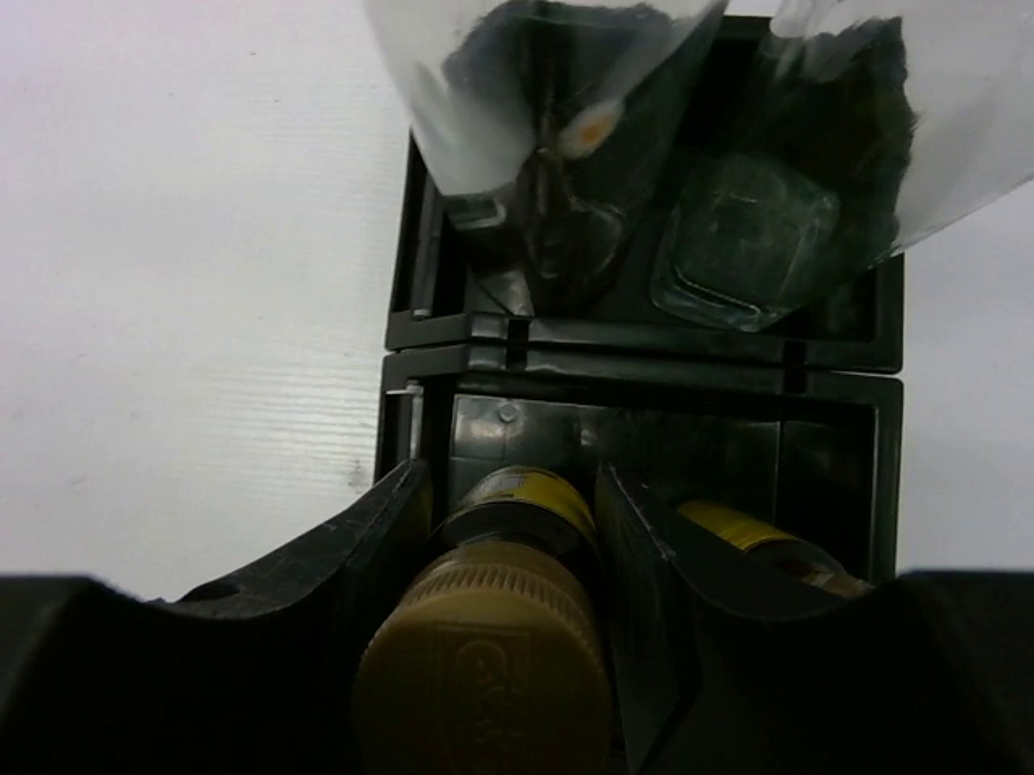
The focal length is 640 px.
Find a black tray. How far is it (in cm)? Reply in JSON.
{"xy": [795, 448], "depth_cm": 24.9}
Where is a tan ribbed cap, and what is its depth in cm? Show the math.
Position in the image: (482, 677)
Endpoints: (362, 657), (601, 657)
Span in the image = 601 - 362 = 239 px
Real span ~ 2.7 cm
Distance = focal length * real span / span in the image = 640 * 2.7 / 239 = 7.2 cm
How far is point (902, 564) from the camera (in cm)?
26.7
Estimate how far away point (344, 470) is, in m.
0.281
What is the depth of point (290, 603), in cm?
6.5
